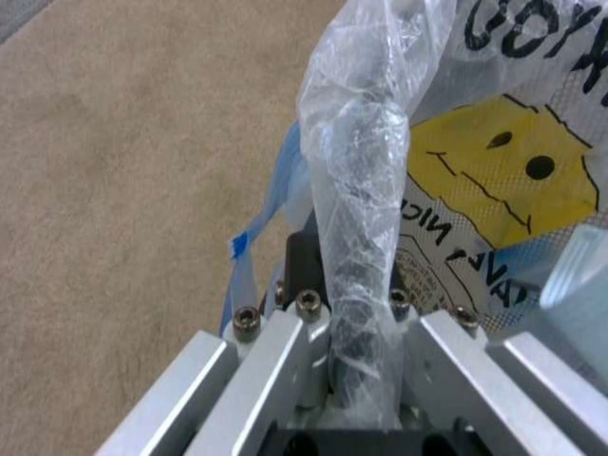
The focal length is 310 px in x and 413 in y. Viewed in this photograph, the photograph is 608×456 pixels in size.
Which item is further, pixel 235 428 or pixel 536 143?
pixel 536 143

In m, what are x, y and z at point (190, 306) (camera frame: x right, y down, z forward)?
(-0.164, 0.082, 0.438)

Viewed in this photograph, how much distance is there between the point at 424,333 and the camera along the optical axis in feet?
0.28

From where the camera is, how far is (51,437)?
1.156 ft

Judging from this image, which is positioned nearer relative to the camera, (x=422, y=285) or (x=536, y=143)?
(x=536, y=143)

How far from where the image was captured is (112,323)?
41.2 centimetres

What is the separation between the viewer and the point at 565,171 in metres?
0.18

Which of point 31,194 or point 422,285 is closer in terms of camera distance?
point 422,285

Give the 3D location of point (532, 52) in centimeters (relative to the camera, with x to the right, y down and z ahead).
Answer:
(11.1, -6.5, 15.0)

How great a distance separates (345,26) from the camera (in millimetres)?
98

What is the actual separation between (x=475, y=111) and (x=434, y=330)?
5.31 inches

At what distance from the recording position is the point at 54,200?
1.540 feet

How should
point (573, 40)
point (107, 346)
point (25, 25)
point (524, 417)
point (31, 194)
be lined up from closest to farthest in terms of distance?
point (524, 417), point (573, 40), point (107, 346), point (31, 194), point (25, 25)

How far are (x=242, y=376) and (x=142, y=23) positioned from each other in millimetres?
769

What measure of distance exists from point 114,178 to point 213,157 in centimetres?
16.2

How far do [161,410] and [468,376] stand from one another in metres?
0.07

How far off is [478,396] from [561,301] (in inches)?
7.33

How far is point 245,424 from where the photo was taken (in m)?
0.06

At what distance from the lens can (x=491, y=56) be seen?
154 millimetres

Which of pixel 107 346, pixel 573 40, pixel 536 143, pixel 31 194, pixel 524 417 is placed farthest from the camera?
pixel 31 194

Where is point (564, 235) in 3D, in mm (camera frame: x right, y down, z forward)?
(162, 3, 191)

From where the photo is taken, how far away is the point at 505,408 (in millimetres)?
64

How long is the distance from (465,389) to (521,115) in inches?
5.97
